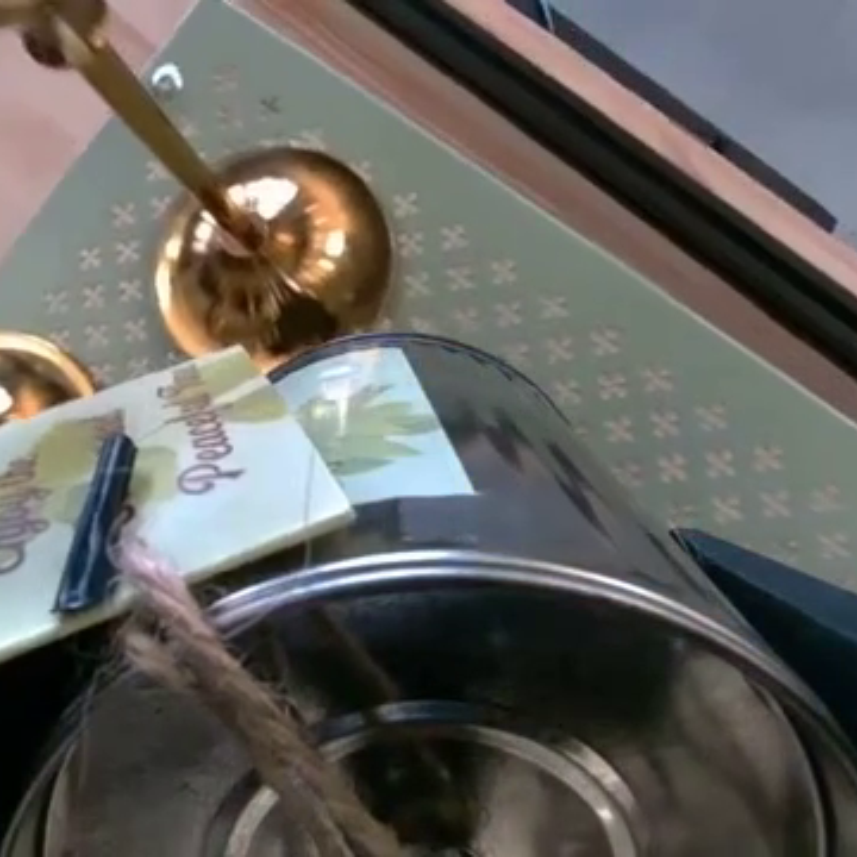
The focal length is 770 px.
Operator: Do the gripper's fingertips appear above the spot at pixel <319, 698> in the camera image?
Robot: Yes.
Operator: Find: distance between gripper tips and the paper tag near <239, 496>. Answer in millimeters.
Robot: 42mm, roughly.
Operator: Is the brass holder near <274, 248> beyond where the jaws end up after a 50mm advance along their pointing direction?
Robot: yes
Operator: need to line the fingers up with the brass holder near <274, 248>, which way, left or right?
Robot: The answer is left.
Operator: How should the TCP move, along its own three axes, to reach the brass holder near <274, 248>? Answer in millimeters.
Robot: Move the gripper 28mm left, 30mm up and 103mm forward.
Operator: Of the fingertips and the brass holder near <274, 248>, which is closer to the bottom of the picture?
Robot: The fingertips are closer to the bottom edge than the brass holder near <274, 248>.
